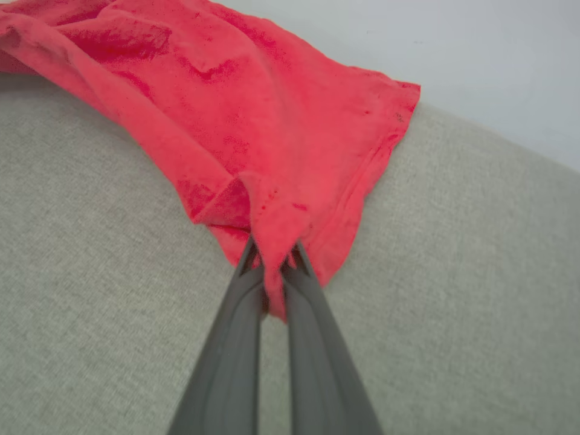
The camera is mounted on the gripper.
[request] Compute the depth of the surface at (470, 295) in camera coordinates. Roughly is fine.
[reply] It's 19 centimeters away.
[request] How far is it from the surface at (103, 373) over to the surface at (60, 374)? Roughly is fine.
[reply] Straight line: 2 centimeters.
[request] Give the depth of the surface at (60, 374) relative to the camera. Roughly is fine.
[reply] Maybe 13 centimeters.
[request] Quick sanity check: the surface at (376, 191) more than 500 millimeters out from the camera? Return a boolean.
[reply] False
